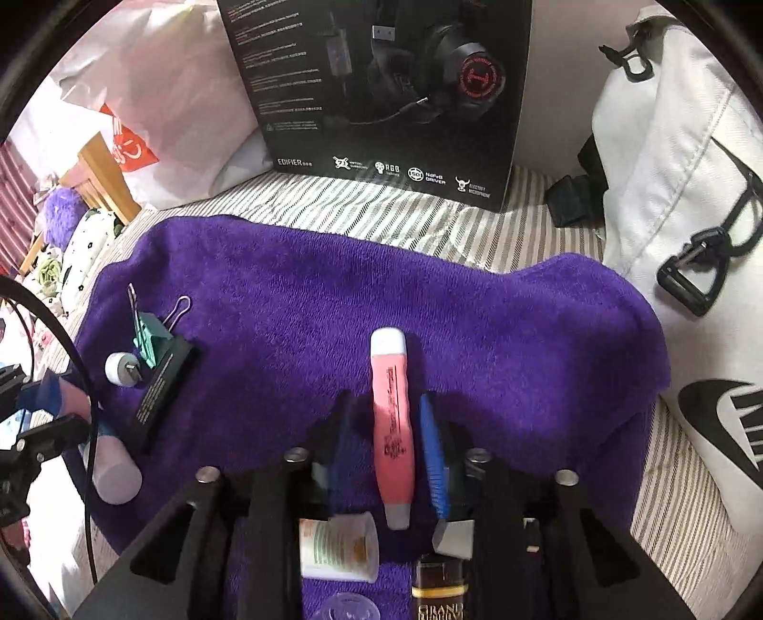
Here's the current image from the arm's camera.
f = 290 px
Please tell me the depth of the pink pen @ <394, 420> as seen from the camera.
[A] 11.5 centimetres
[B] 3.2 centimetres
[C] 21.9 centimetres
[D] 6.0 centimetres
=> A
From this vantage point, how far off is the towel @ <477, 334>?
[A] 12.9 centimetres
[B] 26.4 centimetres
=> A
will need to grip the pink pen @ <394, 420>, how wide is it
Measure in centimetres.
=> 1.6 centimetres
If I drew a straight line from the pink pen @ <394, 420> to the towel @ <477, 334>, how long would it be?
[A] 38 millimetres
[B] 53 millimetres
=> B
